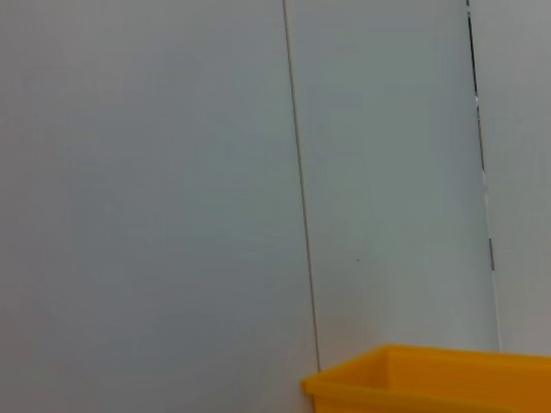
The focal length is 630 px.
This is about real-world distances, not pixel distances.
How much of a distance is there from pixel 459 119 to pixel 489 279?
22.3cm

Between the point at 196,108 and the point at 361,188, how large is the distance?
228 millimetres

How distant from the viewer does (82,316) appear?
388 millimetres

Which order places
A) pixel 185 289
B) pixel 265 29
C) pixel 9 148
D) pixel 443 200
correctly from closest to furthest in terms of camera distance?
pixel 9 148, pixel 185 289, pixel 265 29, pixel 443 200

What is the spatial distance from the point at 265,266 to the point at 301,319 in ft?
0.21

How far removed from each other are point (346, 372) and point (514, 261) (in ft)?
1.26

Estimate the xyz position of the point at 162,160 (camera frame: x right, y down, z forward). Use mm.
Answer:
(-79, -32, 442)

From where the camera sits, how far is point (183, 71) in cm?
46.3

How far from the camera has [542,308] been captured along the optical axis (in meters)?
0.82

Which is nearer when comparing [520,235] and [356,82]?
[356,82]

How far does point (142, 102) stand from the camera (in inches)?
17.05

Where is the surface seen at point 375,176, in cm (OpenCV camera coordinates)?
(10.5, -3.2, 65.7)

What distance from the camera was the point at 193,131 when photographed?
0.47m

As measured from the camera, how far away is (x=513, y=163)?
2.766ft

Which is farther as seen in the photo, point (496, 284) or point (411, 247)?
point (496, 284)

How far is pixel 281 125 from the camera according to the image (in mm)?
544

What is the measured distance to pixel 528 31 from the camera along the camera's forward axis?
2.700 feet

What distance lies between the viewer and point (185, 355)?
0.45 m

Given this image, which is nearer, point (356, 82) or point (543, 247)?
point (356, 82)

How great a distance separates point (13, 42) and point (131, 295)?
16.9cm

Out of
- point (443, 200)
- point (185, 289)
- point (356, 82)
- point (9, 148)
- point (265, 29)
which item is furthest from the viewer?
point (443, 200)

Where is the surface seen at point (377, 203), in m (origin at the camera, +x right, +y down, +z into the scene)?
(0.107, -0.003, 0.656)

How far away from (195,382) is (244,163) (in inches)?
6.74
